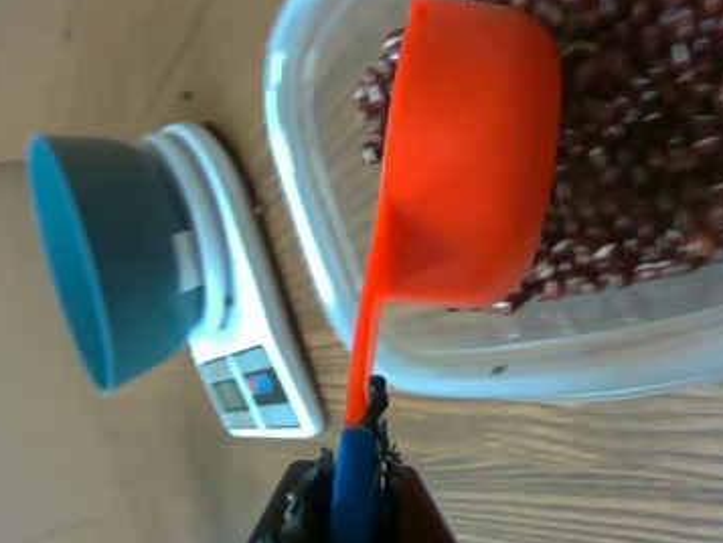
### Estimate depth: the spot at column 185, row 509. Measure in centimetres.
77.8 centimetres or so.

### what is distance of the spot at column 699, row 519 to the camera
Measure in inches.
I'd estimate 7.8 inches.

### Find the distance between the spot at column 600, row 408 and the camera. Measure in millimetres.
Maybe 219 millimetres.

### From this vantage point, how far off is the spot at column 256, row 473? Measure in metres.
Depth: 0.529 metres.

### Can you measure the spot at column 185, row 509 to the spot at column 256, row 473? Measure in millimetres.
The distance is about 301 millimetres.

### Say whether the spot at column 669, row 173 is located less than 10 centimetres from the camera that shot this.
no

